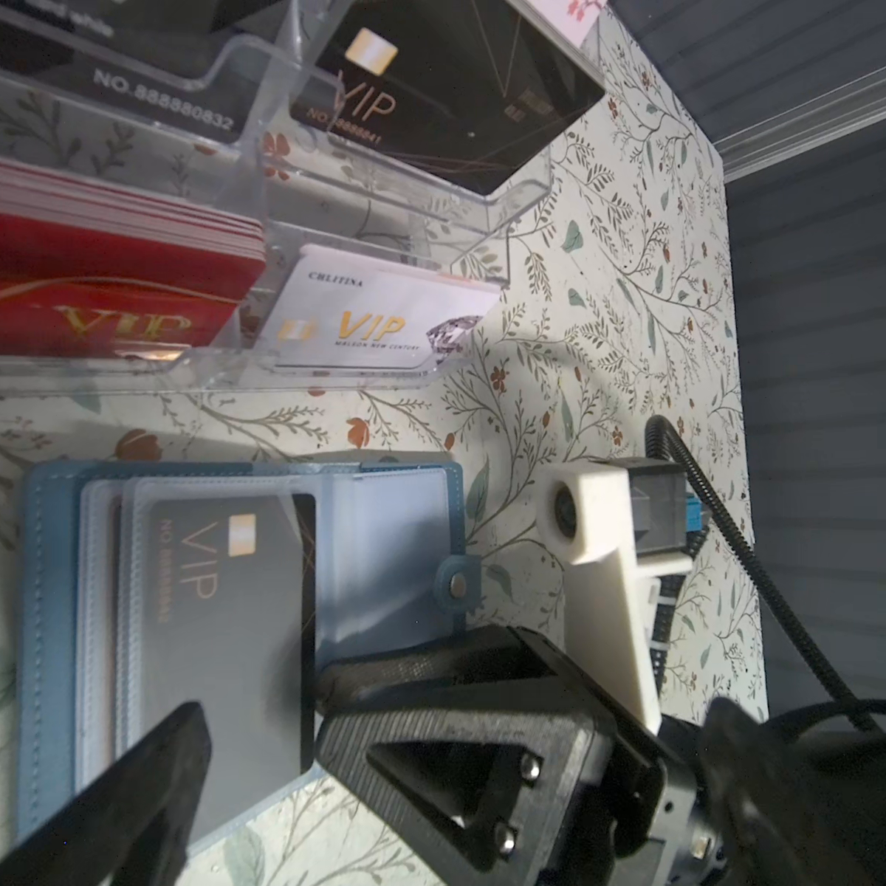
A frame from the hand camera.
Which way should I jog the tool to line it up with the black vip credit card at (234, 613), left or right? left
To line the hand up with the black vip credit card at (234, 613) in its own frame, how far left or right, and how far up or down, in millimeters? left: 64 millimeters and down: 21 millimeters
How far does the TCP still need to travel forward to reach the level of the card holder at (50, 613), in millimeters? approximately 30 millimeters
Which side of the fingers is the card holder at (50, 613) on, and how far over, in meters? left: 0.096 meters
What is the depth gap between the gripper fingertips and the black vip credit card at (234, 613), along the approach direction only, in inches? approximately 2.0 inches
